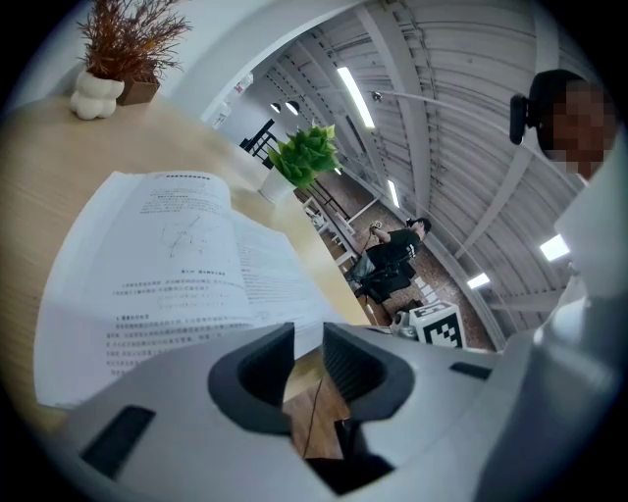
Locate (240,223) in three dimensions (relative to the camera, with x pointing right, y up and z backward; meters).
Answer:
(-0.136, 0.053, -0.264)

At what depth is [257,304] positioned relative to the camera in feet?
0.576

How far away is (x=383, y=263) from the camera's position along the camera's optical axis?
1298 millimetres

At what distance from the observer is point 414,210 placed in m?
3.825

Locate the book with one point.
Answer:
(166, 256)

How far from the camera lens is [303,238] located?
19.36 inches

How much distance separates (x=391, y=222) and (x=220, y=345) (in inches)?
194.01

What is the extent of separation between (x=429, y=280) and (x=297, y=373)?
15.337 feet

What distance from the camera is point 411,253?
126.1cm

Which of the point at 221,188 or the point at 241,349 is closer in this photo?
the point at 241,349

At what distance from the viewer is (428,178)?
2457 mm

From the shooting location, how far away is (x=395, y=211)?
418.1 centimetres

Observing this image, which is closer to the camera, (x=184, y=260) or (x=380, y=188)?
(x=184, y=260)

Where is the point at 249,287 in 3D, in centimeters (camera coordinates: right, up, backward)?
(-8.2, -4.8, -18.3)

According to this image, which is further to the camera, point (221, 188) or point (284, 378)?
point (221, 188)

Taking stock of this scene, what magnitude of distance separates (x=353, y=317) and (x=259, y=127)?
5.772 metres

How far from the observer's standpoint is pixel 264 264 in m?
0.241

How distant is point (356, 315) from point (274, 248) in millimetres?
315
